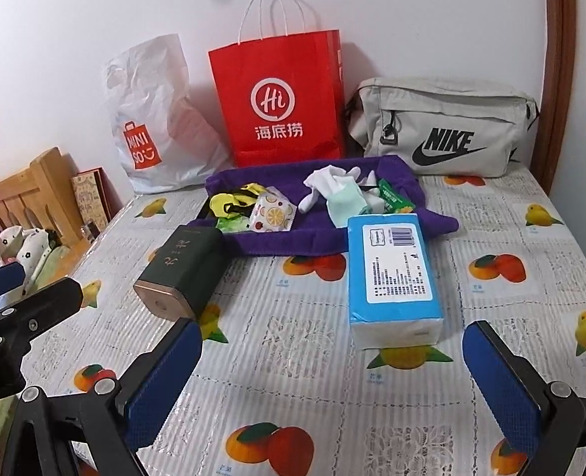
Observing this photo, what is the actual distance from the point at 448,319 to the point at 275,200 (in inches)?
11.57

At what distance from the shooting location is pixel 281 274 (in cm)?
41.0

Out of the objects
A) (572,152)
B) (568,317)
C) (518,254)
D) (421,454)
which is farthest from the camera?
(572,152)

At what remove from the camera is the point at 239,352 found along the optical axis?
1.074 ft

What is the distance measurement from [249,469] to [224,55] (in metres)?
0.62

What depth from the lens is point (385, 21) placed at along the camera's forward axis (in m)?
0.49

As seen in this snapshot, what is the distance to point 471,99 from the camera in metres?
0.45

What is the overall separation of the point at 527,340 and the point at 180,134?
645mm

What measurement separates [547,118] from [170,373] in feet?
2.65

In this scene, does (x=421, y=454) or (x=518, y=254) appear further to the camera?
(x=518, y=254)

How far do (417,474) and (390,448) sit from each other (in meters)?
0.04

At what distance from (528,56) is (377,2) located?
36.1 centimetres

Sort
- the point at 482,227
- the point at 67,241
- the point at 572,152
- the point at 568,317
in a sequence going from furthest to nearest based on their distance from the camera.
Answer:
the point at 67,241 → the point at 572,152 → the point at 482,227 → the point at 568,317

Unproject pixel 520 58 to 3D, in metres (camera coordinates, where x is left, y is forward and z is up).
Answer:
(-0.486, 0.456, 0.402)

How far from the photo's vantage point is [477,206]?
44.7 cm

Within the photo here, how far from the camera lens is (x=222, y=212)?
475mm

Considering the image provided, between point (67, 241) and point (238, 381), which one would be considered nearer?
point (238, 381)

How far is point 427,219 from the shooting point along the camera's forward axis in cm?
38.5

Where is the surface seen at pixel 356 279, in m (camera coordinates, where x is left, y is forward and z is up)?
(-0.064, 0.306, -0.042)

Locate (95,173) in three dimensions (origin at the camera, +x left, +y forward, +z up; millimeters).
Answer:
(660, 856, 205)

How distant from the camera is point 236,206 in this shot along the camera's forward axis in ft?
1.53

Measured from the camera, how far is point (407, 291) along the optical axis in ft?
0.92

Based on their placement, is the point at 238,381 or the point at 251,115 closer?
the point at 238,381
